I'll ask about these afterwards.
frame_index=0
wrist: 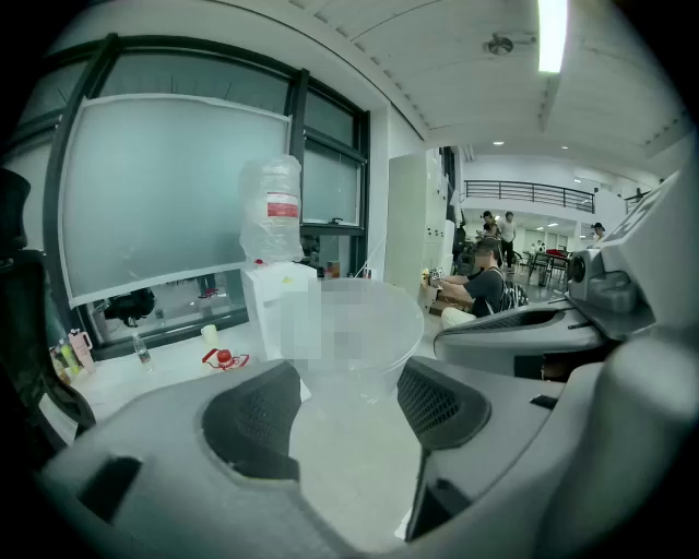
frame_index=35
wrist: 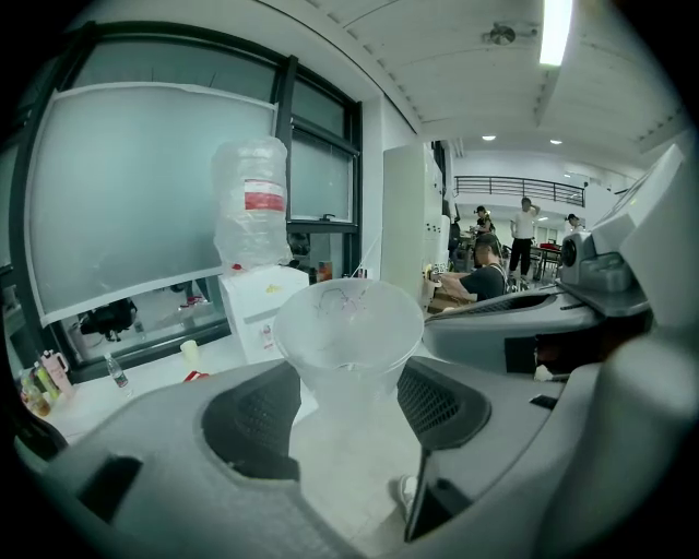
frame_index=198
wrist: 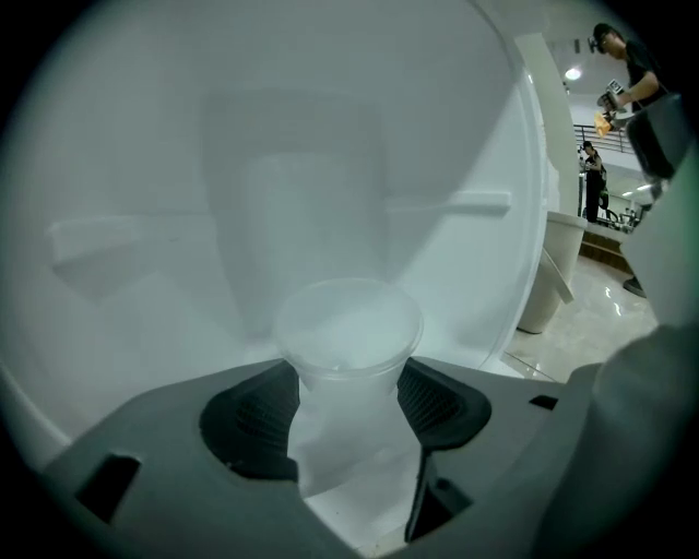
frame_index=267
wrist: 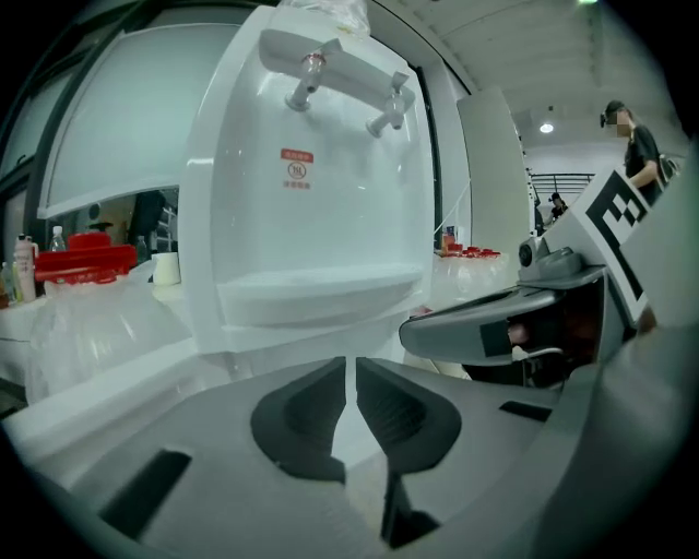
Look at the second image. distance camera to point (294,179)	4 ft
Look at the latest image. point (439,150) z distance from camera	4 ft
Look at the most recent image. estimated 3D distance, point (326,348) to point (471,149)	5 ft
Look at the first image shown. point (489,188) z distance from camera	16 ft
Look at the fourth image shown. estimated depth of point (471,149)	3 ft
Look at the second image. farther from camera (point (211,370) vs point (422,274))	Point (422,274)
